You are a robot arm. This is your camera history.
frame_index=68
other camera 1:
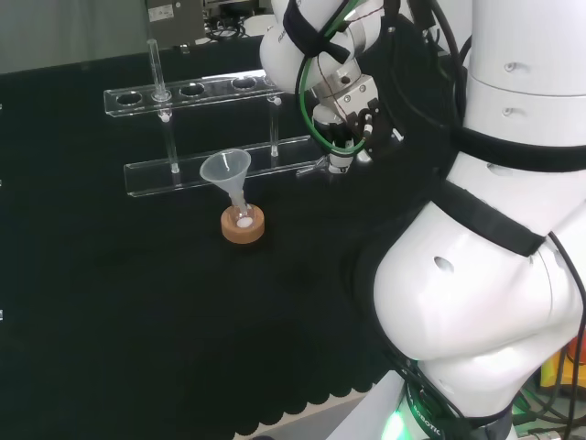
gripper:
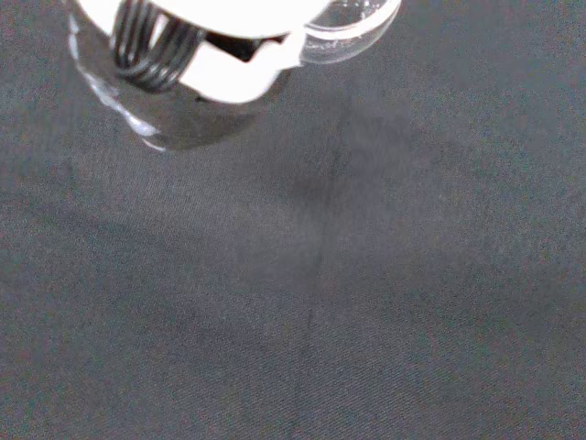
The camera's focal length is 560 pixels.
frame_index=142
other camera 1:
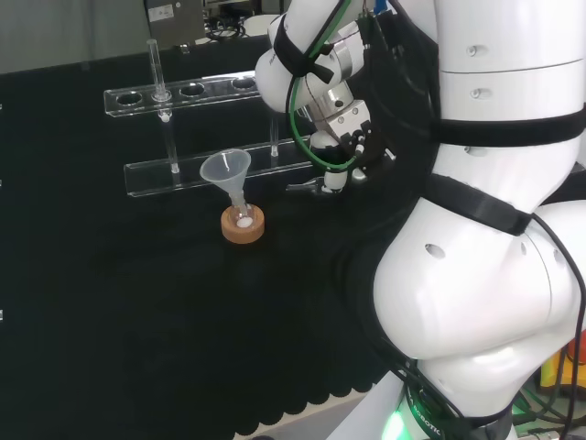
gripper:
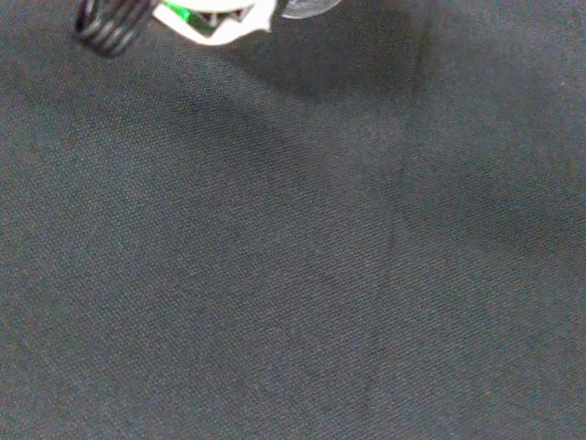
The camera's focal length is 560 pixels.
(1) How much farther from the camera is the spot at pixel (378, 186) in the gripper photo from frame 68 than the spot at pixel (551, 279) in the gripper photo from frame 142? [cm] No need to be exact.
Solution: 7 centimetres.
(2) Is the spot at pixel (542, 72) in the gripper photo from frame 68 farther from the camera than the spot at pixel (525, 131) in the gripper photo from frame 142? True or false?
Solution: True.
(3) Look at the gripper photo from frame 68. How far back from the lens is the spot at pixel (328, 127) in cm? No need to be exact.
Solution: About 23 centimetres.
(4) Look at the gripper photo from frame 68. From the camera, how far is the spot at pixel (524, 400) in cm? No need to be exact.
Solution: About 20 centimetres.
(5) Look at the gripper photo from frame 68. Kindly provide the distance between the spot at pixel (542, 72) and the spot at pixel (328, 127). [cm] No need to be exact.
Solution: About 13 centimetres.
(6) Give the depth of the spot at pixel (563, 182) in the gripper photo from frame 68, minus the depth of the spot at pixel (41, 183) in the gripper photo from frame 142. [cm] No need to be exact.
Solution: 13 centimetres.
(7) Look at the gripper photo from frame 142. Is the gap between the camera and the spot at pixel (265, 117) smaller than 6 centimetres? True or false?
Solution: False.
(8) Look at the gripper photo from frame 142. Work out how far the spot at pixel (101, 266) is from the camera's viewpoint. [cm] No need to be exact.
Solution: About 12 centimetres.
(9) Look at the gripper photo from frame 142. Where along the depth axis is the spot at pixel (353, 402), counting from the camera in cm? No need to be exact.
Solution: About 13 centimetres.
